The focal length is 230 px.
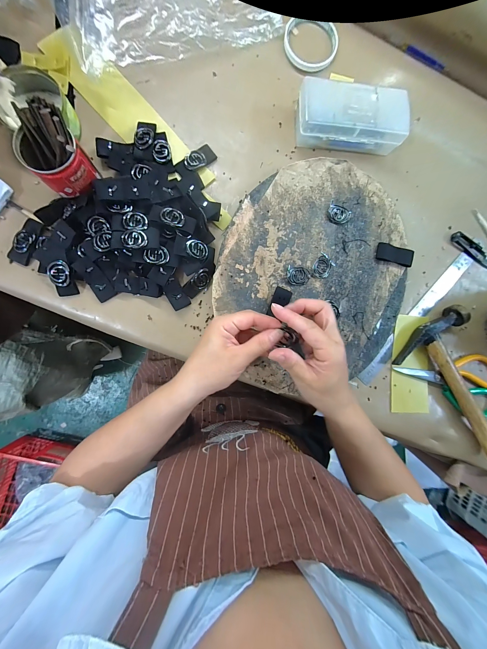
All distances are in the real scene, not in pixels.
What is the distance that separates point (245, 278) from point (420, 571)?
34.6 cm

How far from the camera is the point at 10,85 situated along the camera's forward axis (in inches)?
11.33

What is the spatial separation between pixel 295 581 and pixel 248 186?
1.483 ft

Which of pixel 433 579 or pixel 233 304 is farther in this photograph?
pixel 233 304

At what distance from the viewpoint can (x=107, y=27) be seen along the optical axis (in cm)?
33.3

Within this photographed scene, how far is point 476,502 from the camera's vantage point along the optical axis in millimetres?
1054

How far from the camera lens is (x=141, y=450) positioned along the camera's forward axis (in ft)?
0.848

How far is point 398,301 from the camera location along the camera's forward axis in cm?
36.6

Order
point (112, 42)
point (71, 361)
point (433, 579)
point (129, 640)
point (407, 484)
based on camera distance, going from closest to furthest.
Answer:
point (129, 640)
point (433, 579)
point (407, 484)
point (112, 42)
point (71, 361)

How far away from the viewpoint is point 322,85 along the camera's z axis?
337 millimetres

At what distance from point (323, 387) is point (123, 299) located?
0.288 metres

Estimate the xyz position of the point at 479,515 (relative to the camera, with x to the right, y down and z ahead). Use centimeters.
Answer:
(106.3, 86.4, 104.5)

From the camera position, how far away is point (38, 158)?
0.934ft

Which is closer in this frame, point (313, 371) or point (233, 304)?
point (313, 371)

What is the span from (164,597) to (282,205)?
42.4 cm

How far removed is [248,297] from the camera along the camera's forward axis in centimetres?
33.8

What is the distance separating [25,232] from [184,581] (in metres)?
0.418

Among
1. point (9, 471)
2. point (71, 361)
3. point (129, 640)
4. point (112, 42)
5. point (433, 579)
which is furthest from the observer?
point (9, 471)

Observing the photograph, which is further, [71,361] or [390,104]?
[71,361]

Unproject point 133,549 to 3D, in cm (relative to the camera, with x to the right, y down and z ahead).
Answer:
(-9.1, 18.5, 19.1)

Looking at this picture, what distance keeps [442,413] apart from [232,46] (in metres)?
0.678

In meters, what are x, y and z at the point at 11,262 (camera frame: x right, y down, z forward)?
(-0.315, -0.084, 0.315)

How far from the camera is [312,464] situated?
0.877 ft
